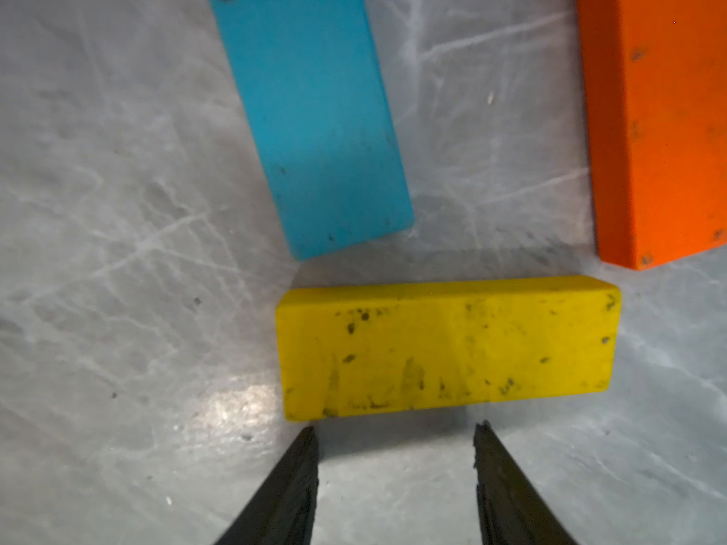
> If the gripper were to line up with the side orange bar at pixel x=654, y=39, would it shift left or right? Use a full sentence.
Horizontally, the side orange bar at pixel x=654, y=39 is offset from the gripper to the right.
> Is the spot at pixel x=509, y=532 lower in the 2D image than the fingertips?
Yep.
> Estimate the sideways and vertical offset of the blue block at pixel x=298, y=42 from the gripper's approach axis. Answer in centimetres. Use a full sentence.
The sideways and vertical offset from the gripper's axis to the blue block at pixel x=298, y=42 is 2.1 centimetres to the left and 9.8 centimetres up.
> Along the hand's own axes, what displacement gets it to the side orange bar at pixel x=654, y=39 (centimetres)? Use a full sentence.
In the gripper frame, the offset from the fingertips to the side orange bar at pixel x=654, y=39 is 6.0 centimetres to the right, 10.0 centimetres up and 2.6 centimetres forward.
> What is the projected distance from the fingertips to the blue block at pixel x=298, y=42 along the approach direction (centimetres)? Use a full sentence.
The blue block at pixel x=298, y=42 lies ahead of the gripper tips, along the gripper axis, by 1.3 centimetres.
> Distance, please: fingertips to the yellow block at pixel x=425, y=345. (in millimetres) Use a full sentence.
Measured from the fingertips, the yellow block at pixel x=425, y=345 is 36 millimetres away.
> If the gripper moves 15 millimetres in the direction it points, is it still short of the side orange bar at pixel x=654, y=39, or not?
Yep
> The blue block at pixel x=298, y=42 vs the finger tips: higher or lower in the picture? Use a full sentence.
The blue block at pixel x=298, y=42 is higher in the picture.
